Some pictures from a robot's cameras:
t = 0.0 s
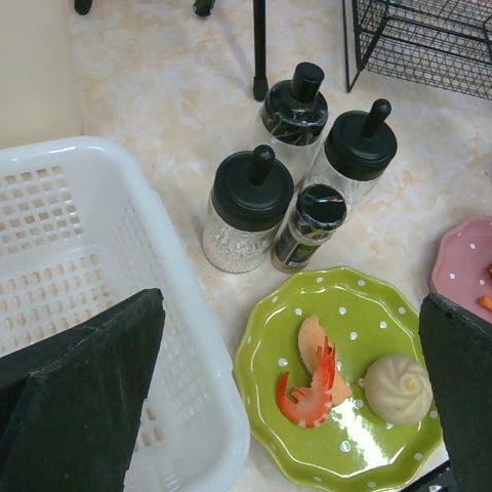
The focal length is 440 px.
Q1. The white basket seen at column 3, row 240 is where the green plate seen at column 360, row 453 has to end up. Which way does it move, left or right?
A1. Left

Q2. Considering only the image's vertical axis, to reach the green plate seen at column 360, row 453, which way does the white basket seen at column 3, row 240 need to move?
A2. Down

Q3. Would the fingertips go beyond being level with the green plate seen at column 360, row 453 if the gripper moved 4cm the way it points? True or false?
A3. True

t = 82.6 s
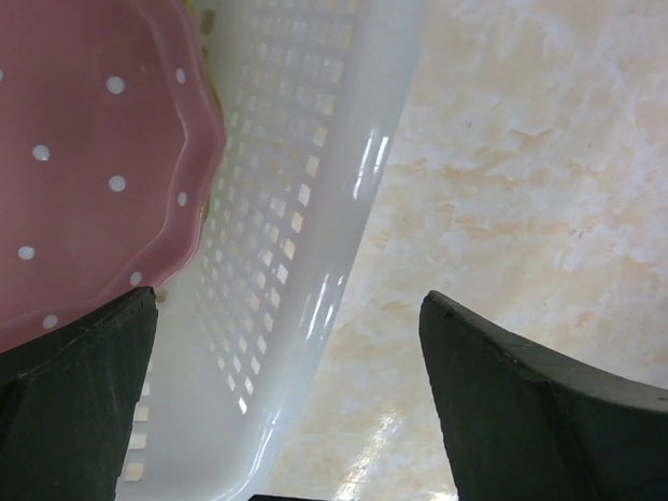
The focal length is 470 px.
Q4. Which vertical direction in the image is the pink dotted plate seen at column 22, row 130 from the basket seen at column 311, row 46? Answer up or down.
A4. Down

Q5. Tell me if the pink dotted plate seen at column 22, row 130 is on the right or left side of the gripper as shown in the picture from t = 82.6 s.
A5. Left

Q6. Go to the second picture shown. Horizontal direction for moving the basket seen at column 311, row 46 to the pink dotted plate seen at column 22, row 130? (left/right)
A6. Left

